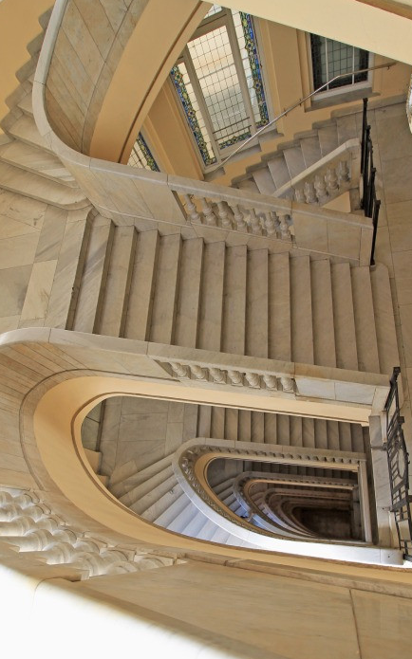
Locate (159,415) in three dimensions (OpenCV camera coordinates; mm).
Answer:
(-852, 1600, 9173)

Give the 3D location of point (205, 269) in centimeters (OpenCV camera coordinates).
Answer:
(-1, -62, 523)

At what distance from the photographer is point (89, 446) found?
935 centimetres

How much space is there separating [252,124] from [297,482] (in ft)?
24.2

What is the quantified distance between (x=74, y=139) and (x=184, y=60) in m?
4.13

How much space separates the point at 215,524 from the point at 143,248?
404 cm

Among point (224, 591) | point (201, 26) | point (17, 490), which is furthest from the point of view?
point (201, 26)

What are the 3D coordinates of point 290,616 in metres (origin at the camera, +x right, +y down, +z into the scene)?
(0.18, 0.60, 1.03)

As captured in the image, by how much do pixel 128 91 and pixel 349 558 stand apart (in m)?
5.57

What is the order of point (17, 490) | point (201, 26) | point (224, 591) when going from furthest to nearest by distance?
point (201, 26) → point (17, 490) → point (224, 591)

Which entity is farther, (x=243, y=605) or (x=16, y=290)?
(x=16, y=290)

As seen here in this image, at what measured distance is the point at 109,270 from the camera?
16.1ft

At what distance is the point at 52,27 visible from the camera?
4538 millimetres

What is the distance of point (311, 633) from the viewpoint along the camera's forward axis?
90 cm

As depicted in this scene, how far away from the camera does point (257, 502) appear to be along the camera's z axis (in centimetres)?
1151

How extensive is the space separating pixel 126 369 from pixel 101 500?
48.1 inches

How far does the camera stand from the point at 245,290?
520 centimetres

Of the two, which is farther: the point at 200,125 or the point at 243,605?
the point at 200,125

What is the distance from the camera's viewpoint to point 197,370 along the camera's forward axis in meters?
4.69

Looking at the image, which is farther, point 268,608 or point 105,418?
point 105,418

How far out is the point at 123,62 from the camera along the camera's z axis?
5.42 m

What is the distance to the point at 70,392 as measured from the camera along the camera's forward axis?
5176mm

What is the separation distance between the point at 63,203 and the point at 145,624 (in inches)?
190
